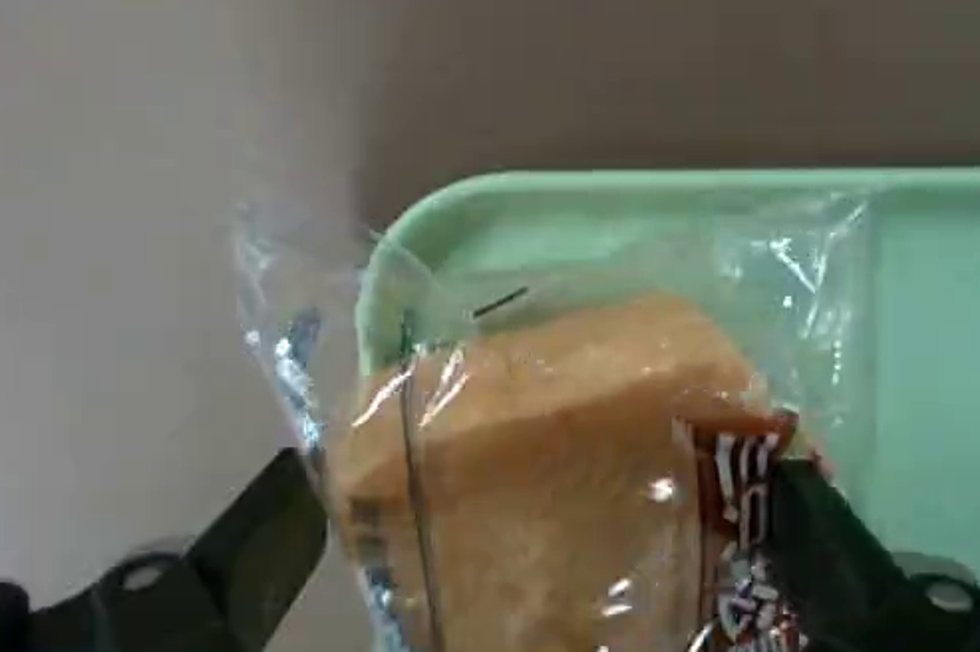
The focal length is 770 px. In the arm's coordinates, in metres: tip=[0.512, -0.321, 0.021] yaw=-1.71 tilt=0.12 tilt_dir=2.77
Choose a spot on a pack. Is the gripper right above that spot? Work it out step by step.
Pack: at (553, 478)
Spot straight below the gripper: (555, 461)
Error right in the image ~ 0.002 m
Error up in the image ~ 0.013 m, after correcting for the viewing angle (in raw pixels, the point is below the landing spot)
Image right, in the arm's axes = (cos(yaw), sin(yaw)) = (cos(-1.71), sin(-1.71)) = (-0.139, -0.990)
Image up, in the arm's axes = (-sin(yaw), cos(yaw)) = (0.990, -0.139)
Move = error right * image right + error up * image up = 0.002 * (-0.139, -0.990) + 0.013 * (0.990, -0.139) = (0.013, -0.004) m
Goal = tip + move = (0.512, -0.321) + (0.013, -0.004) = (0.525, -0.325) m
Length of the move = sqrt(0.013**2 + (-0.004)**2) = 0.014 m
Lined up (within 0.02 m)? 0.014 < 0.02, so yes
